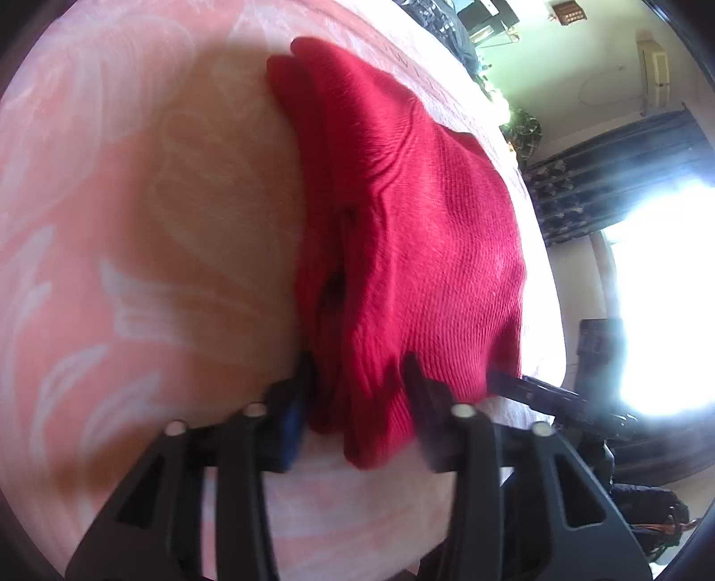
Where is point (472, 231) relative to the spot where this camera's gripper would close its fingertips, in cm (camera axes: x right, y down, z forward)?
(6.8, -7.2, 2.0)

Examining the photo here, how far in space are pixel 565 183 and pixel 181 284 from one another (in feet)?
9.763

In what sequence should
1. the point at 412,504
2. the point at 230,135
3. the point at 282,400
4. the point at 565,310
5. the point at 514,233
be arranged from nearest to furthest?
the point at 282,400 < the point at 230,135 < the point at 412,504 < the point at 514,233 < the point at 565,310

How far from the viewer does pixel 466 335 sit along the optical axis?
0.145m

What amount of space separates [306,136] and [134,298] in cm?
10.4

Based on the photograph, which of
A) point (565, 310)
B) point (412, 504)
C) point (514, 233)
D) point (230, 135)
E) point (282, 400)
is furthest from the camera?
point (565, 310)

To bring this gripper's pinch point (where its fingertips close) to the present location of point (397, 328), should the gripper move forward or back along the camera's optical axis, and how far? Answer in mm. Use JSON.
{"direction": "back", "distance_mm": 21}

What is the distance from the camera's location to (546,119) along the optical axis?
69.78 inches

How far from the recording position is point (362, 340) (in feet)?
0.309

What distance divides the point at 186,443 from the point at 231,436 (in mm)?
15

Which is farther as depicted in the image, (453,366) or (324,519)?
(453,366)

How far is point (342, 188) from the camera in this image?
98mm

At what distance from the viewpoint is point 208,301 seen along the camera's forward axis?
8.6 centimetres

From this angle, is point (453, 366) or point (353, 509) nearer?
point (353, 509)

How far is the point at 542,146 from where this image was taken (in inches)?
85.00

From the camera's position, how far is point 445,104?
340mm

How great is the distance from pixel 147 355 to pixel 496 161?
0.600 meters

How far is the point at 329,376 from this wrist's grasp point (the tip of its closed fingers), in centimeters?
3.1

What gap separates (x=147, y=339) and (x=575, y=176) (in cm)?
302.4

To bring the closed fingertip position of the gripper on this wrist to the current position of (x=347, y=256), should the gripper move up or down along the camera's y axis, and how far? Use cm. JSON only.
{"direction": "up", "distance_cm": 4.9}

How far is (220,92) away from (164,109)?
0.035 m

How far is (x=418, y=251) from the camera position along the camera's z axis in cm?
11.6

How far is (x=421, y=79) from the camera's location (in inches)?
12.07

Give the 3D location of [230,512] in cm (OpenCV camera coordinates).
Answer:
(-2.7, 4.6, 3.9)

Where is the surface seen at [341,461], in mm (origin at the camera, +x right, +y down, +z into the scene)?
(-8, 76, 108)

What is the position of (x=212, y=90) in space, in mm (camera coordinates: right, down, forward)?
(-74, -102, 95)

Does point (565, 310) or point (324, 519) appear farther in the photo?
point (565, 310)
